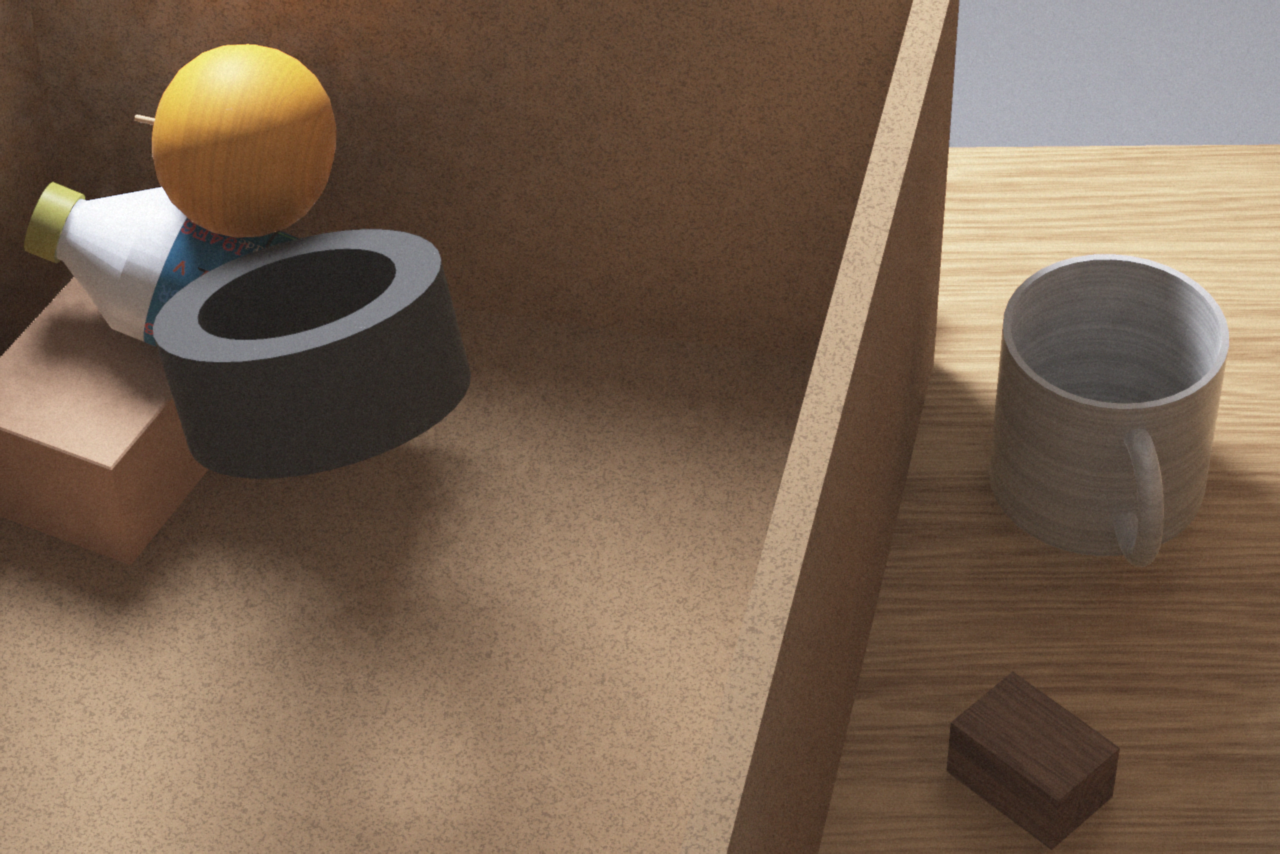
Q: how far away is the spot at (x=98, y=793) from the camera in this shot
Reply in plain English.
A: Roughly 115.8 cm from the viewpoint.
Q: the depth at the block at (x=1032, y=760)? Reply in plain English.
A: Close to 112.8 cm.
Q: How far do you reckon the box at (x=89, y=432) is from the block at (x=1032, y=760)? Reply in plain English.
A: Roughly 39.3 cm in a straight line.
Q: whether the mug at (x=1105, y=449) is farther from the viewer than the spot at (x=767, y=576)
(yes/no)
A: yes
Q: What distance separates the spot at (x=98, y=793) from the mug at (x=1105, y=449)? Reply in plain English.
A: It comes to 41.0 cm.
